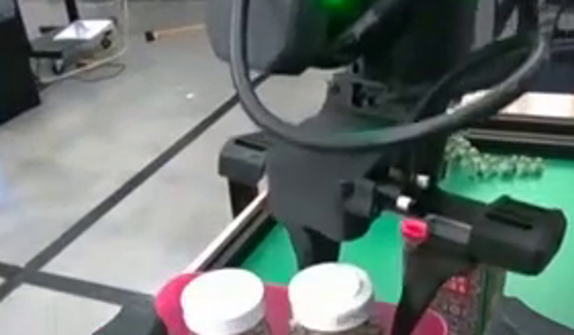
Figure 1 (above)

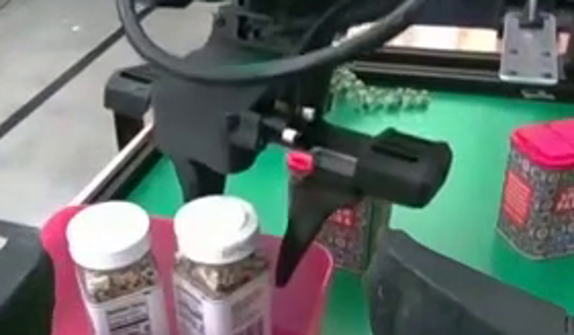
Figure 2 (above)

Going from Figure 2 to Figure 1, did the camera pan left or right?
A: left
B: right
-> A
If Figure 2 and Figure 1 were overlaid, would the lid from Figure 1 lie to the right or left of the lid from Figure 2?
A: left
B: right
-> B
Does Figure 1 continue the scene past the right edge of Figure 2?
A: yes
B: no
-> B
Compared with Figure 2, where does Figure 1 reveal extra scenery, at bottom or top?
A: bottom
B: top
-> B
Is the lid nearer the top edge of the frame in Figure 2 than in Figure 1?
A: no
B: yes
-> B
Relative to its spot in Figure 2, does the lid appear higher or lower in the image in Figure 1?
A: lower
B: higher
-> A
